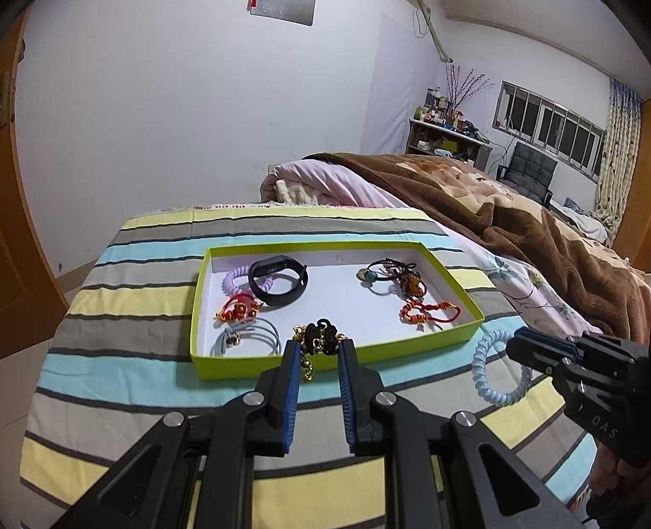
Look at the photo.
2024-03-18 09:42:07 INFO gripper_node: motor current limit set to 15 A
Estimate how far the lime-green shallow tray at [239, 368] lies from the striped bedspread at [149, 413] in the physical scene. 8.7 cm
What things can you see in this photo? There is a tray of bracelets and coil hair ties, a striped cloth, black grippers, a bed with a brown blanket, a desk, a chair, a window and a curtain.
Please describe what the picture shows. A robot's black gripper points at a green-rimmed white tray of bracelets and hair ties on a striped cloth, while another gripper on the right holds a pale blue coil in a bedroom.
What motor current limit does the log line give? The motor current limit is 15 A.
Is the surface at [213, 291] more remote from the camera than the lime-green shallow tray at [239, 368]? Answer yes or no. yes
